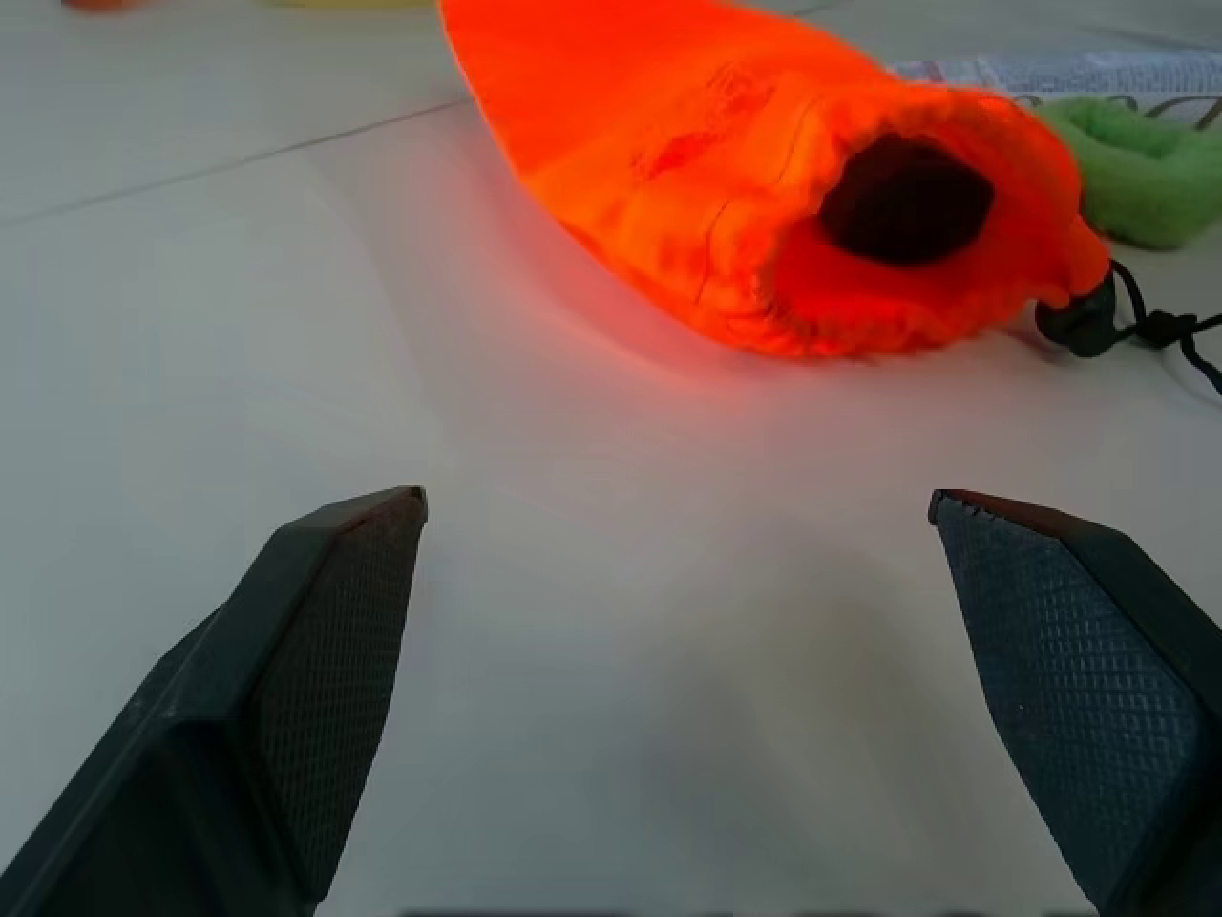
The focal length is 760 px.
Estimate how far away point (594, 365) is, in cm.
19.5
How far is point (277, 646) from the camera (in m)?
0.063
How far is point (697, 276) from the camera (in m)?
0.160
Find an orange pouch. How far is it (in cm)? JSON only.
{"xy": [766, 191], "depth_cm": 14.8}
